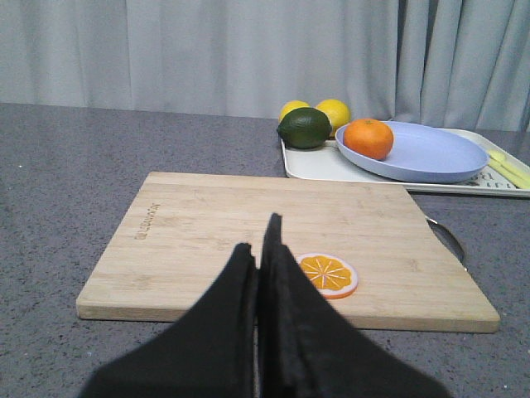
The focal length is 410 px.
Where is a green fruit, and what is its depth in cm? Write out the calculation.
Position in the image: (304, 128)
Opposite edges: (288, 145), (321, 111)
Span in the image = √((321 − 288)² + (145 − 111)²) = 47 px
Physical span ≈ 7.5 cm
Distance from the camera = focal length × physical span ÷ span in the image = 410 × 7.5 ÷ 47 = 65.4 cm
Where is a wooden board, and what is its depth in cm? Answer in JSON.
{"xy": [180, 228], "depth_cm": 40.8}
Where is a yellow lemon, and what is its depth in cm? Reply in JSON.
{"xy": [337, 111], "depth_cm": 70.8}
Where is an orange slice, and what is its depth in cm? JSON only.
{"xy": [332, 275], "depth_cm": 34.9}
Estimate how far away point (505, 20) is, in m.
0.765
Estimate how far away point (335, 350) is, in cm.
6.8
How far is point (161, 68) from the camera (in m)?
0.782
